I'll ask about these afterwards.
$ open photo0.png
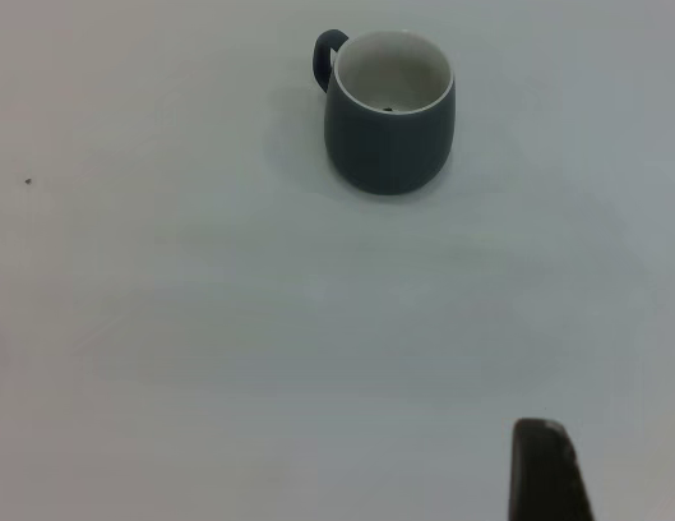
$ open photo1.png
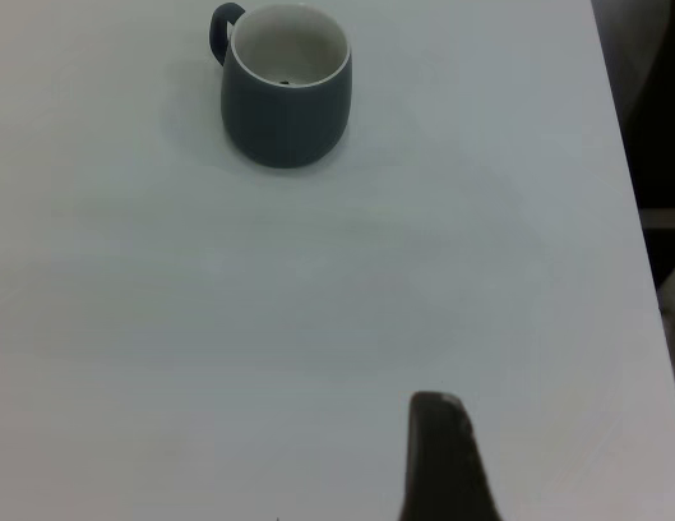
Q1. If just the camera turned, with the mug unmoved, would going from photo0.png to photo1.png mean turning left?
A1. no

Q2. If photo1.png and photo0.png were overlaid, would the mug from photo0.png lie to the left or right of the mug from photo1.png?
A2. right

